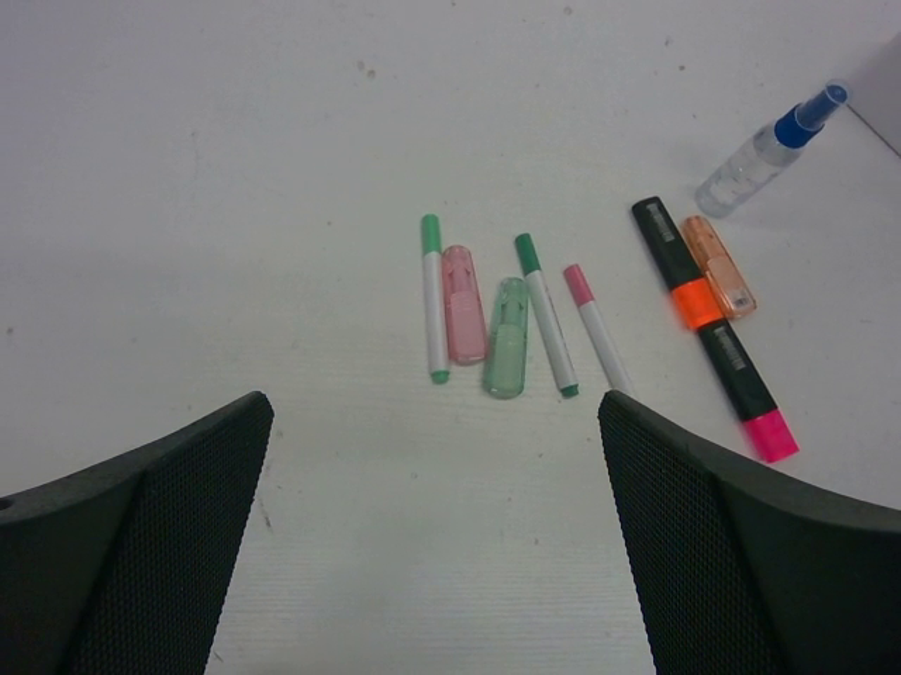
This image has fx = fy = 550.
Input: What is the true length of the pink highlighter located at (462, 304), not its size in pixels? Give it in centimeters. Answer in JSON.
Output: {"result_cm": 8.8}
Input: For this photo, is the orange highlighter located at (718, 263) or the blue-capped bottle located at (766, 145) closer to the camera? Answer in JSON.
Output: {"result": "blue-capped bottle"}
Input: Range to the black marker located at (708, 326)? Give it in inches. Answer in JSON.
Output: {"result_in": 15.6}
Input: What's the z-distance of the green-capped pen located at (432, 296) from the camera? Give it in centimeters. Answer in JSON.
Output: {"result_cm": 38.7}
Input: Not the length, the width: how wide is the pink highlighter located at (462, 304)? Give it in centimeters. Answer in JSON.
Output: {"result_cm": 2.6}
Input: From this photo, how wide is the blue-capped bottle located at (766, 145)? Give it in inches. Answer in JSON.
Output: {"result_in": 1.2}
